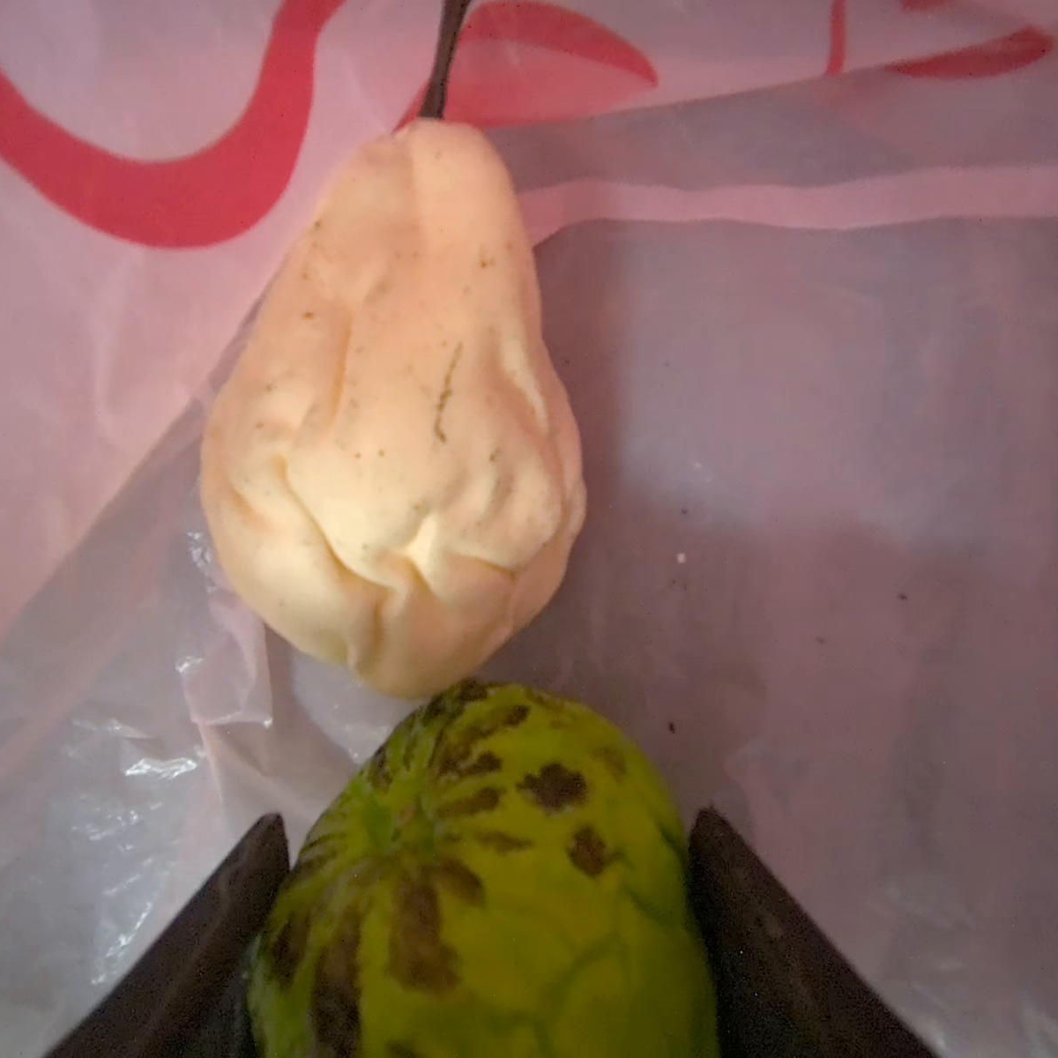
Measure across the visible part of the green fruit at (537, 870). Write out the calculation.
True size ≈ 5.3 cm
Opposite edges: (294, 870), (685, 870)
Size in pixels = 685 - 294 = 391 px
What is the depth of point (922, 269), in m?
0.116
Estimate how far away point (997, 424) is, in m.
0.110
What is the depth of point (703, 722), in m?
0.119
